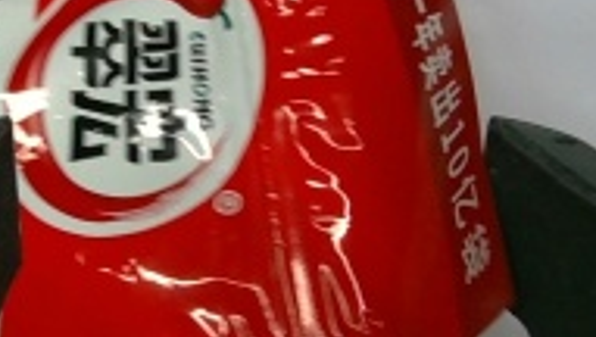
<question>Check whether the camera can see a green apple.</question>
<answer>no</answer>
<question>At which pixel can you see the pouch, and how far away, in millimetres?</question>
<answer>154,148, 145 mm</answer>
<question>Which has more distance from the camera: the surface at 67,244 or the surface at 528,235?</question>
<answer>the surface at 67,244</answer>
